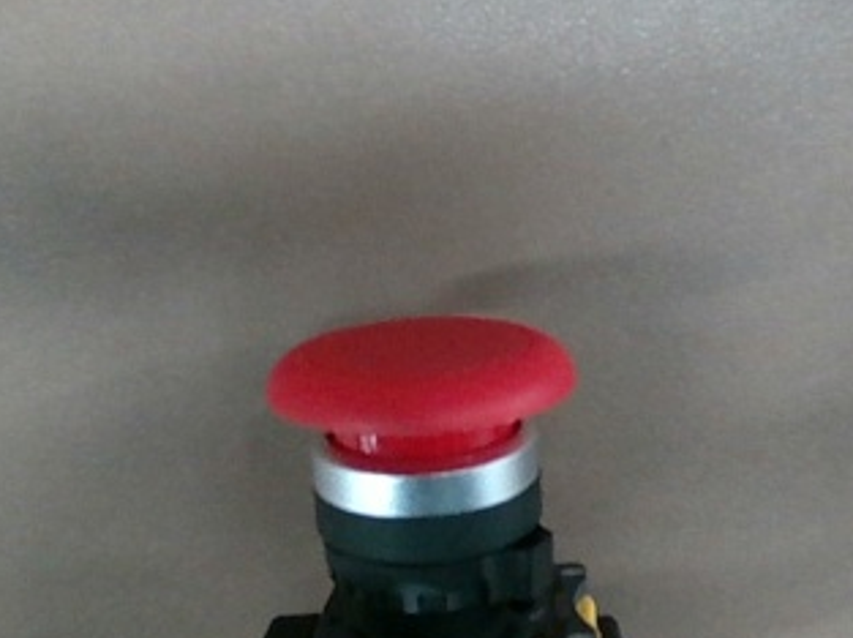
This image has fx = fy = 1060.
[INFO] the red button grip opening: 4 cm.
